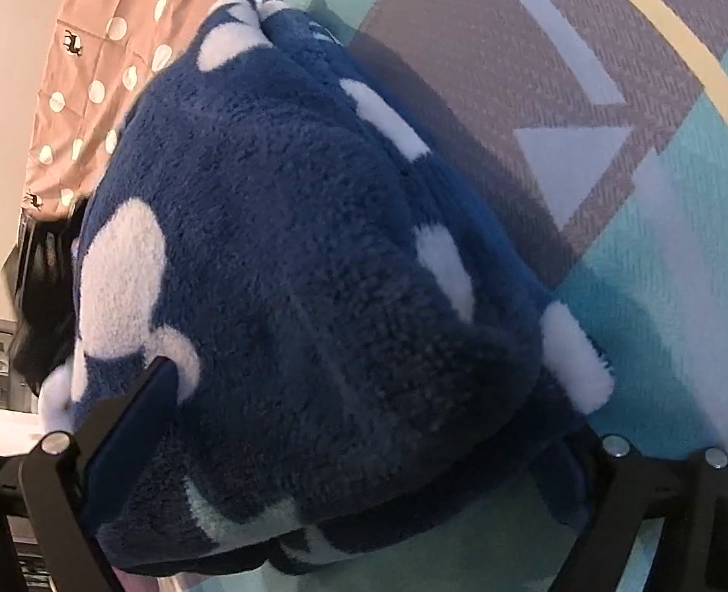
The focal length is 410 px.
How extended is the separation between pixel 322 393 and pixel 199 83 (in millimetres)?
104

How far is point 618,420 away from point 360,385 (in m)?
0.066

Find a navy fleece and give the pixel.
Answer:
[309, 250]

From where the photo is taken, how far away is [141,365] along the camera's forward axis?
0.108 m

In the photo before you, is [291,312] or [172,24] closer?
[291,312]

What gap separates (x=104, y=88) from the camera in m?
0.871

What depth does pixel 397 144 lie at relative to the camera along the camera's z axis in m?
0.098

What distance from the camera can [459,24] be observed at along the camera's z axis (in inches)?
5.43

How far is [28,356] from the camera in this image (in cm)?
21.9

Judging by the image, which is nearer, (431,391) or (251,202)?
(431,391)

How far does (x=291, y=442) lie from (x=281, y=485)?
0.013 m

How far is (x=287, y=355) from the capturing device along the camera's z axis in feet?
0.276

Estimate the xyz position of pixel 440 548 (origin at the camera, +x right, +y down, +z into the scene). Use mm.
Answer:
(26, 82, 112)

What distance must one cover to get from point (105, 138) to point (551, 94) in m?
1.210

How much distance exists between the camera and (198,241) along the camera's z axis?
98 millimetres

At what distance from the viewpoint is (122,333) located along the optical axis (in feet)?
0.370

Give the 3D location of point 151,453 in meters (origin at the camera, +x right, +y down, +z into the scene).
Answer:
(-0.051, 0.041, 0.086)
